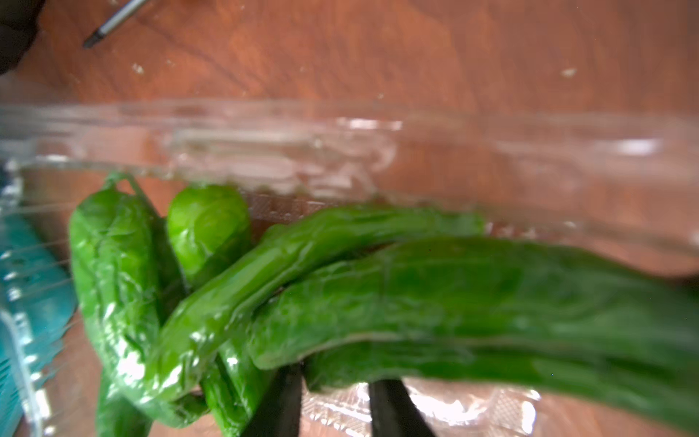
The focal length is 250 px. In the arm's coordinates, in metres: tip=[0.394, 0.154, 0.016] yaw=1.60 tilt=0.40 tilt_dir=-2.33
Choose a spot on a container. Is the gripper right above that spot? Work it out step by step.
Container: at (586, 181)
Spot straight below the gripper: (343, 356)
Offset right in the image ~ 0.069 m
Offset up in the image ~ 0.064 m
Image right, in the arm's axes = (cos(yaw), sin(yaw)) = (cos(1.60), sin(1.60)) = (-0.029, 1.000)
Image up, in the arm's axes = (-sin(yaw), cos(yaw)) = (-1.000, -0.029)
Move = offset right * image right + offset up * image up = 0.069 * (-0.029, 1.000) + 0.064 * (-1.000, -0.029) = (-0.066, 0.067) m
Target = tip + move = (0.394, 0.154) + (-0.066, 0.067) = (0.328, 0.221) m
Length of the move = sqrt((-0.066)**2 + 0.067**2) = 0.094 m
Lined up (within 0.02 m)? 0.094 >= 0.02, so no
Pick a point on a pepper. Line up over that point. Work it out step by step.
Pepper: at (117, 272)
Spot straight below the gripper: (343, 356)
Offset right in the image ~ -0.074 m
Offset up in the image ~ 0.033 m
Image right, in the arm's axes = (cos(yaw), sin(yaw)) = (cos(1.60), sin(1.60)) = (-0.029, 1.000)
Image up, in the arm's axes = (-sin(yaw), cos(yaw)) = (-1.000, -0.029)
Move = offset right * image right + offset up * image up = -0.074 * (-0.029, 1.000) + 0.033 * (-1.000, -0.029) = (-0.031, -0.075) m
Target = tip + move = (0.394, 0.154) + (-0.031, -0.075) = (0.363, 0.079) m
Length of the move = sqrt((-0.031)**2 + (-0.075)**2) = 0.081 m
Lined up to begin with (within 0.02 m)? 0.081 >= 0.02, so no
